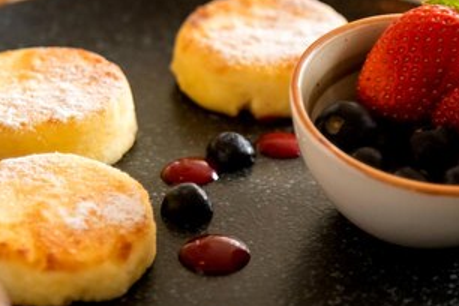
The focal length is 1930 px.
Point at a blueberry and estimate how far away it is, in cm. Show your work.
Pixel: (347, 125)
Opposite edges: (318, 116), (377, 134)
Apparent size = sqrt((377 - 318)^2 + (134 - 116)^2) = 62 px
Physical size: about 1.9 cm
Depth = focal length * physical size / apparent size = 1930 * 1.9 / 62 = 59.1 cm
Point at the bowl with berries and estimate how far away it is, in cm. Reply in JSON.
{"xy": [435, 122], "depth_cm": 60.9}
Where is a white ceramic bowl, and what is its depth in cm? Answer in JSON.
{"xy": [396, 192], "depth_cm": 57.6}
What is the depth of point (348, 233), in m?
0.612
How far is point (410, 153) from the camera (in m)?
0.603
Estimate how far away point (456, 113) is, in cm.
60.0
